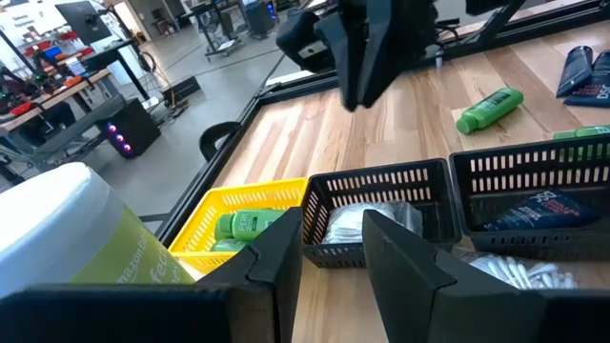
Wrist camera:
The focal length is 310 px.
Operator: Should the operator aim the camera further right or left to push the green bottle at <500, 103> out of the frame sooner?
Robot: left
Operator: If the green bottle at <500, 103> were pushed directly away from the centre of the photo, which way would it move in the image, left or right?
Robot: right
